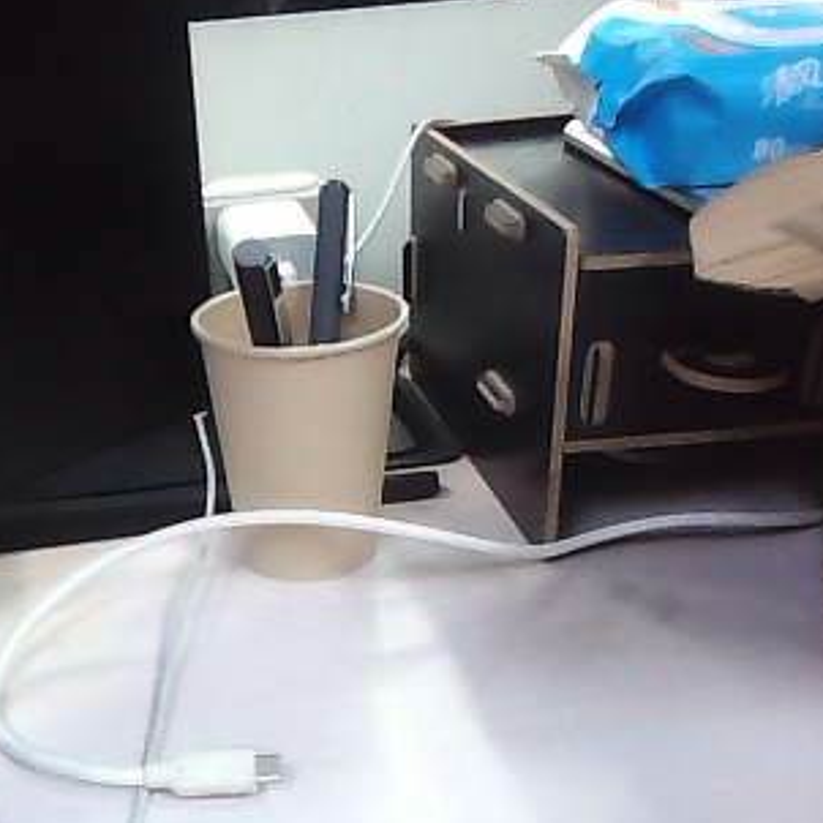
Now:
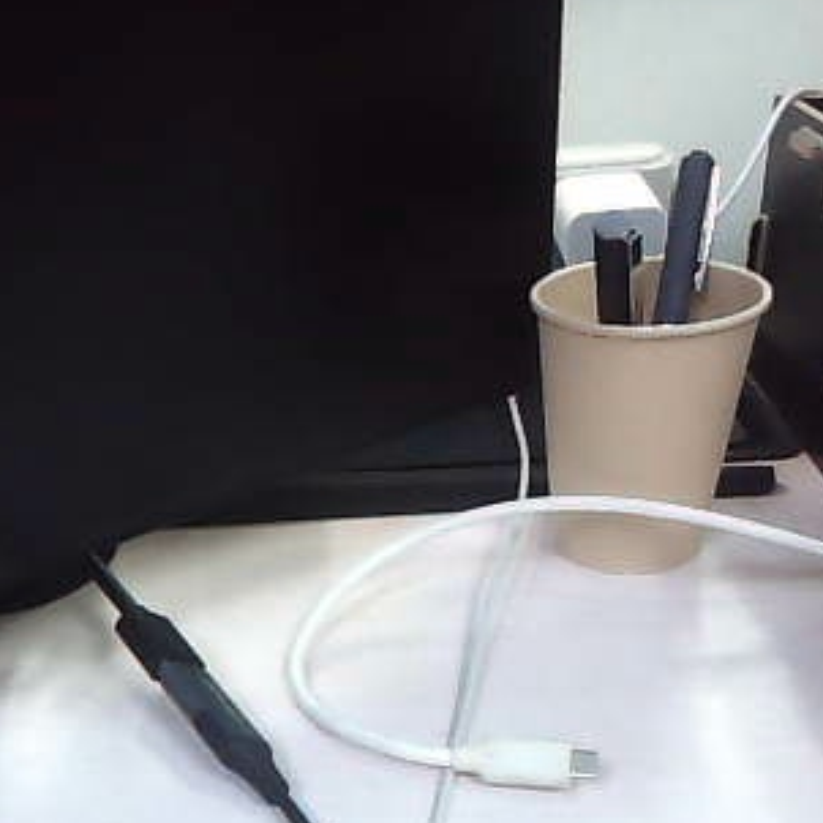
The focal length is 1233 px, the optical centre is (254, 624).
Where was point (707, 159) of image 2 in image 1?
[342, 187]
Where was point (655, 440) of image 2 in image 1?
[319, 453]
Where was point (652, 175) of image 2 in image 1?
[307, 202]
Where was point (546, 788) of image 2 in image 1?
[236, 795]
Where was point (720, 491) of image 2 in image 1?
[387, 498]
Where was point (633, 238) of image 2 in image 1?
[269, 266]
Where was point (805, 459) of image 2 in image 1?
[465, 462]
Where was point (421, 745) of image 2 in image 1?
[115, 767]
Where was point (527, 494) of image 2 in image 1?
[213, 511]
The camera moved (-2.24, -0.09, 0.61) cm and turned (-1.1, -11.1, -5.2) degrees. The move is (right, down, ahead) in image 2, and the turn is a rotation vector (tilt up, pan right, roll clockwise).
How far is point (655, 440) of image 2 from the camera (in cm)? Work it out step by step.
Match in image 1: (319, 453)
Lens distortion: small
Without the rotation = (319, 453) rotated by (1.1, 11.1, 5.2) degrees = (581, 441)
Disparity in x = 581 - 655 = -74 px
Pixels from centre = 581 - 254 = 327 px
Depth = (focal length * move right - pixels from centre * move ahead) / disparity = (1233 * (-2.24) - 327 * 0.61) / (-74) = (-2761.92 - 199.47) / (-74) = -2961.39 / (-74) = 40.0 cm
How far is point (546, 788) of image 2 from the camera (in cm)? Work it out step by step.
Match in image 1: (236, 795)
Lens distortion: small
Without the rotation = (236, 795) rotated by (1.1, 11.1, 5.2) degrees = (462, 782)
Disparity in x = 462 - 546 = -84 px
Pixels from centre = 462 - 254 = 208 px
Depth = (focal length * move right - pixels from centre * move ahead) / disparity = (1233 * (-2.24) - 208 * 0.61) / (-84) = (-2761.92 - 126.88) / (-84) = -2888.8 / (-84) = 34.4 cm
